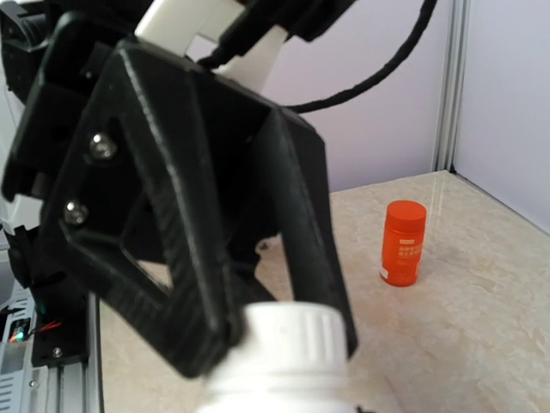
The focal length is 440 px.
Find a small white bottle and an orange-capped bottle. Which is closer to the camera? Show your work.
Small white bottle: pixel (287, 367), depth ≈ 7.1 cm
Orange-capped bottle: pixel (406, 218), depth ≈ 53.0 cm
Comparison: 7.1 < 53.0
Answer: small white bottle
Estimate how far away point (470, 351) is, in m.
0.47
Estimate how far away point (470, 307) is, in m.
0.53
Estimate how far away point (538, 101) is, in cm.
67.6
